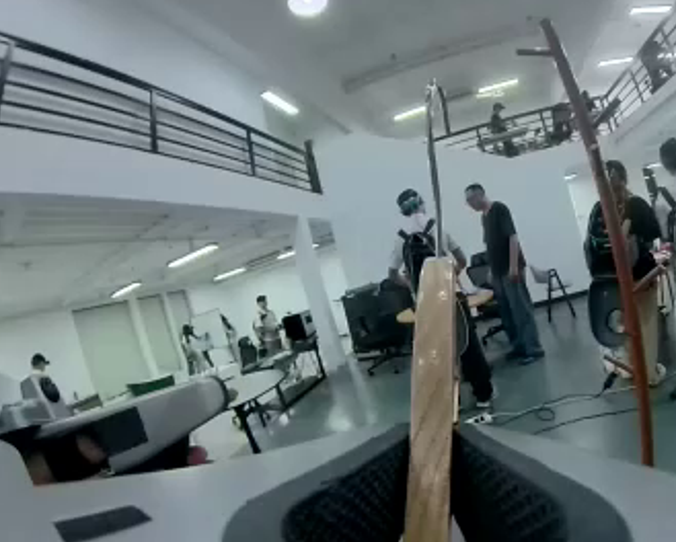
In three-dimensional space, how far apart are the point at <588, 345> and the point at <510, 44> in m?

The distance is about 6.95 m.

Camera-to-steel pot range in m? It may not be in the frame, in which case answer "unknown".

unknown

What's the as-the-crow-flies distance from the point at <329, 23> to the point at <446, 54> in m?

Estimated: 2.80 m.

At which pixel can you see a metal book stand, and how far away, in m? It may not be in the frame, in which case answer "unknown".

unknown

